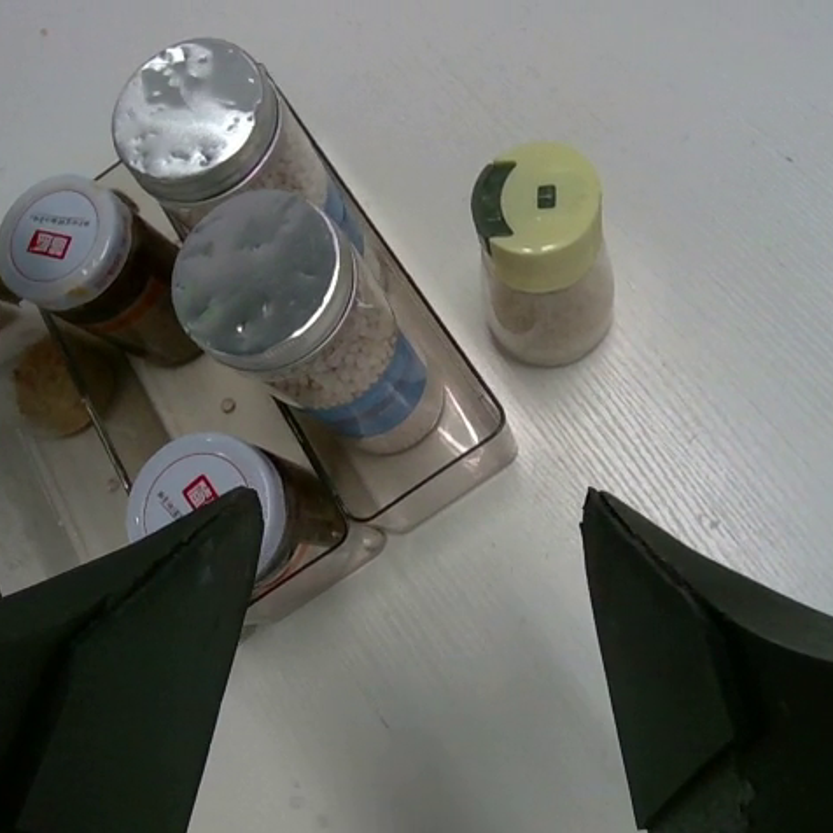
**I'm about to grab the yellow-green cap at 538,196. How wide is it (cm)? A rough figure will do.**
It measures about 5cm.

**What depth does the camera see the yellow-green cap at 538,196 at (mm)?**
It's roughly 247mm from the lens.

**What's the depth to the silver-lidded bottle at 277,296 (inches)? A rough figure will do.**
Its depth is about 8in.

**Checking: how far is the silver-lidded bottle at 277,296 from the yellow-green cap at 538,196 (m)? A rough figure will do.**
0.10m or so.

